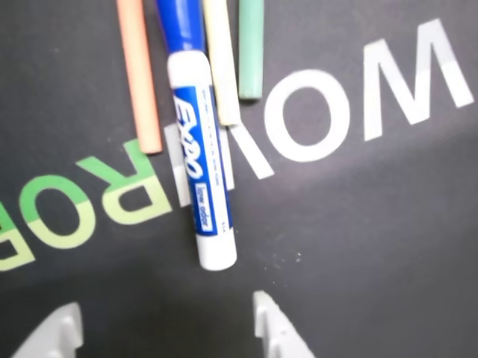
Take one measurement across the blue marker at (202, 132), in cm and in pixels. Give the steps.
Actual span: about 1.6 cm
Edges: (180, 136), (217, 130)
Span in the image = sqrt((217 - 180)^2 + (136 - 130)^2) = 37 px
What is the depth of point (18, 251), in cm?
14.1
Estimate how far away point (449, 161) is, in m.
0.124
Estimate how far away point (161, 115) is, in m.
0.120
